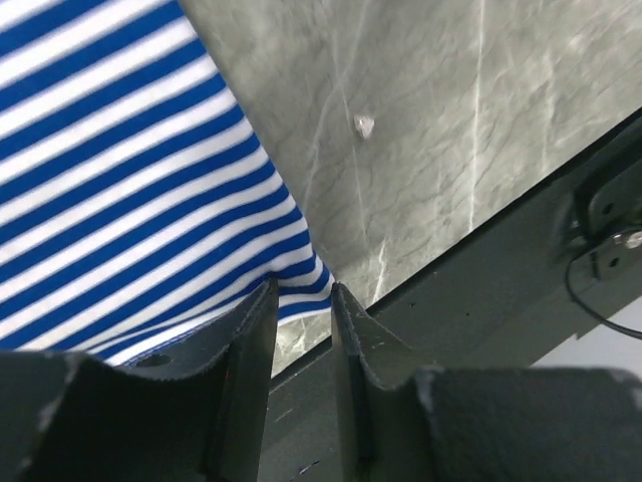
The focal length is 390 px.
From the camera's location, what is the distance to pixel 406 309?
18.5 centimetres

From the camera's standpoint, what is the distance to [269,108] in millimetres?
124

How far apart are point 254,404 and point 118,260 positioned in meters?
0.065

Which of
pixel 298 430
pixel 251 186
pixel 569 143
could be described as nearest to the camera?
pixel 251 186

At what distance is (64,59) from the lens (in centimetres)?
9.9

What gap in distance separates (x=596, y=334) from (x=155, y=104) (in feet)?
0.938

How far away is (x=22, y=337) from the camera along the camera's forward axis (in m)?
0.130

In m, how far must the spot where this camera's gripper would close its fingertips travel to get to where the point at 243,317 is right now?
0.047

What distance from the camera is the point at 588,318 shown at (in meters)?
0.240

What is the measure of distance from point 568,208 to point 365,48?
0.432ft

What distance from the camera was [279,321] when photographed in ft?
0.532

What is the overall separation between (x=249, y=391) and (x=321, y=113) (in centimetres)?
8.8

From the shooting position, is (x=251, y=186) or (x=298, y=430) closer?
(x=251, y=186)

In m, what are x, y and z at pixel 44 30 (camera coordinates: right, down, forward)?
(-0.068, -0.052, 0.096)

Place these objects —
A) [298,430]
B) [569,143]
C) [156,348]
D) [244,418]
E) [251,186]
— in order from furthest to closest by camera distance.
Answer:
[298,430] > [569,143] > [156,348] > [251,186] > [244,418]

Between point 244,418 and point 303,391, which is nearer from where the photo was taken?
point 244,418

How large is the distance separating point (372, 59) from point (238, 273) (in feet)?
0.285

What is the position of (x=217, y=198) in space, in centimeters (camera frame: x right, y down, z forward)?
(-3.3, -1.5, 12.8)

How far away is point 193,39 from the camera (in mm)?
105

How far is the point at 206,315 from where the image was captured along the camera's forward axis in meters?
0.149

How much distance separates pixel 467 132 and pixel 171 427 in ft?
0.467

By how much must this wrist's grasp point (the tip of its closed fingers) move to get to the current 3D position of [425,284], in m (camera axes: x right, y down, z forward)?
(0.055, 0.001, 0.033)

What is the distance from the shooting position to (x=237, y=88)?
118mm

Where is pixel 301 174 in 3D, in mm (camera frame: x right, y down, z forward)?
(-6, -24, 138)

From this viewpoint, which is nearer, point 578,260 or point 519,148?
point 519,148

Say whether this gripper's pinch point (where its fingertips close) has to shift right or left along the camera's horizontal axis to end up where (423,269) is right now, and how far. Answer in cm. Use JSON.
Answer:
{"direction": "right", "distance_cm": 5.4}

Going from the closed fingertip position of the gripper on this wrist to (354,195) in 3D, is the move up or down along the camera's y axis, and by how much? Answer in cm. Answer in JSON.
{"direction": "up", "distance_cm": 3.6}
